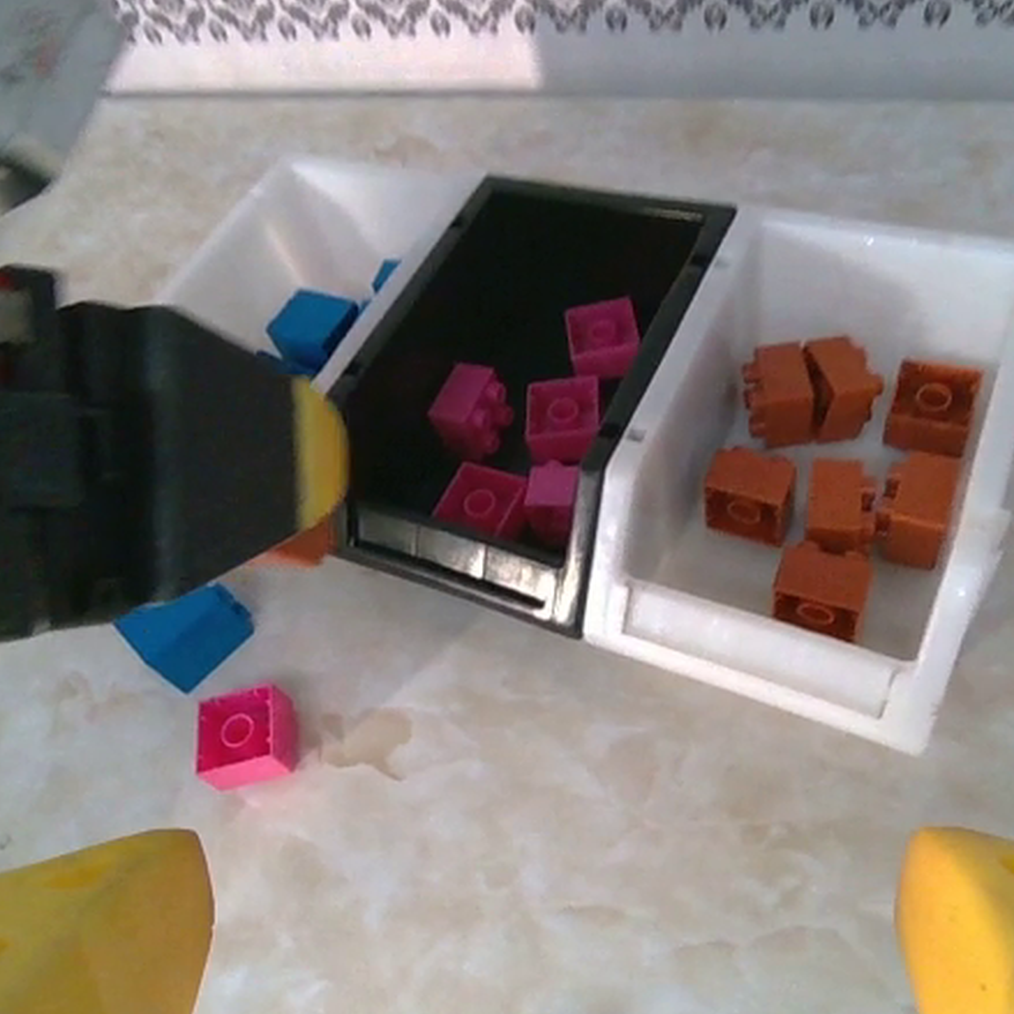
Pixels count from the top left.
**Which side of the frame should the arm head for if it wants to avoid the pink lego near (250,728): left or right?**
right

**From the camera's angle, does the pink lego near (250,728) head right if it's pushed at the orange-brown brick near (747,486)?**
yes

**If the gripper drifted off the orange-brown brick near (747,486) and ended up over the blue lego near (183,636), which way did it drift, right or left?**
left

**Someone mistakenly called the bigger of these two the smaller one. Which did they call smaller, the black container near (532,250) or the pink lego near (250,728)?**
the black container

